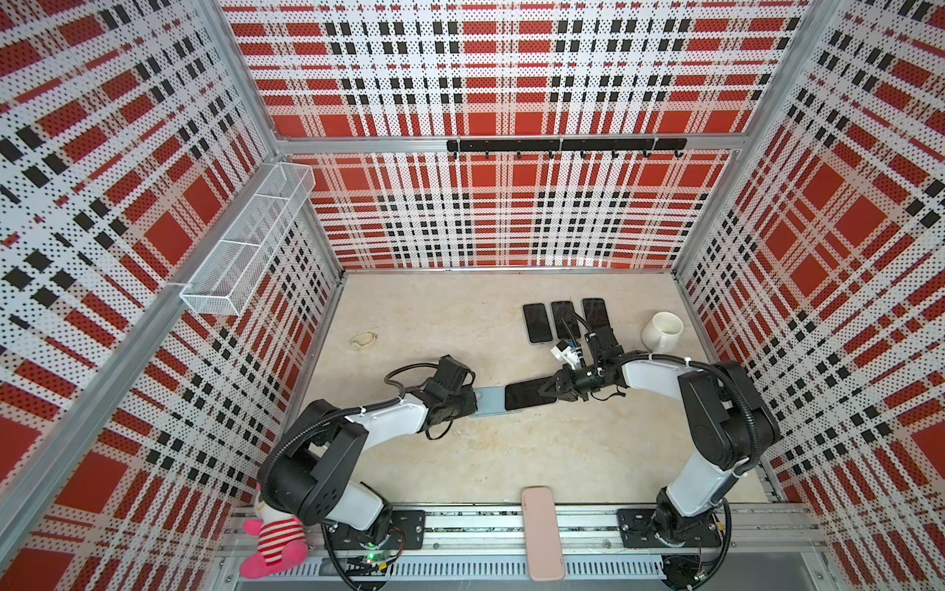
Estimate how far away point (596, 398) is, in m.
0.808
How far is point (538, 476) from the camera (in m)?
0.820
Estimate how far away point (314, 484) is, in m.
0.438
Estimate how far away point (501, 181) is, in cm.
102.6
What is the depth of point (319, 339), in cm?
111.2
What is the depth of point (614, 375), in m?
0.723
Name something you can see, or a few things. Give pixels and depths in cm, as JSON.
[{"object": "blue case", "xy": [537, 323], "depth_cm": 108.1}, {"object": "white wire basket", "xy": [227, 274], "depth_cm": 70.8}, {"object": "aluminium base rail", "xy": [464, 545], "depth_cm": 74.4}, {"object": "pink phone on rail", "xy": [544, 547], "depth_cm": 71.1}]
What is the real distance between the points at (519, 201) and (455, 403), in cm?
62.6
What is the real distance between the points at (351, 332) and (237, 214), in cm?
43.3
